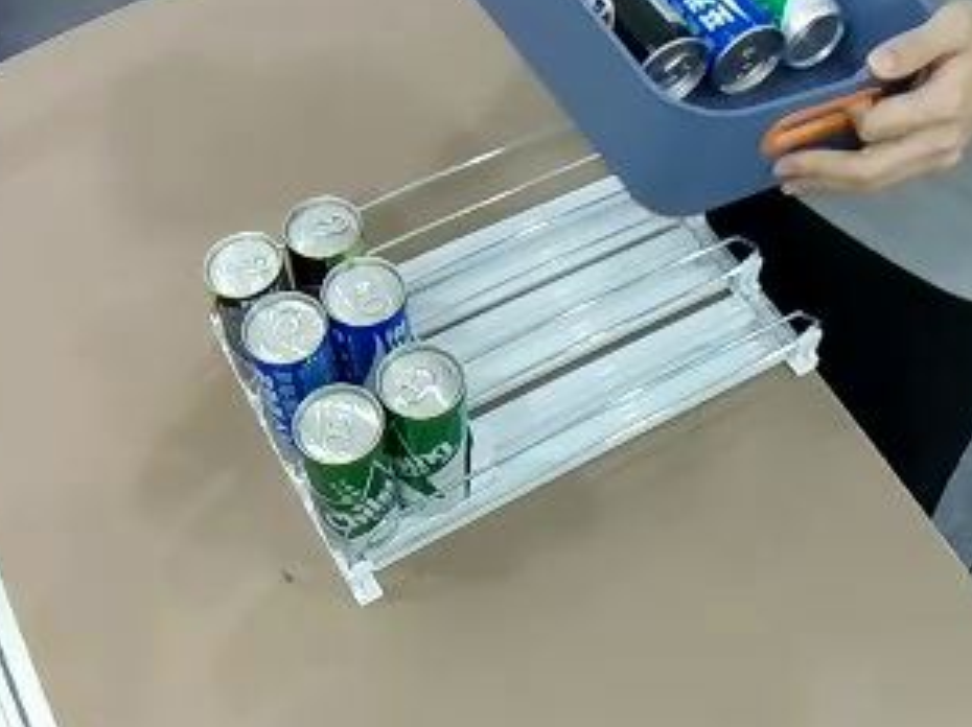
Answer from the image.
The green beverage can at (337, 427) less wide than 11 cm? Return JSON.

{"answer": true}

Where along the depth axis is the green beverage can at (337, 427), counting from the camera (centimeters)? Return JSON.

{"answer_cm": 61.7}

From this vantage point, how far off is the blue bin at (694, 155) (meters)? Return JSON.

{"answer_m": 0.584}

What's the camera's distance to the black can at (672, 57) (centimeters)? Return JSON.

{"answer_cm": 60.1}

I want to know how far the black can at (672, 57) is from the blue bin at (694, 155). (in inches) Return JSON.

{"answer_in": 2.7}

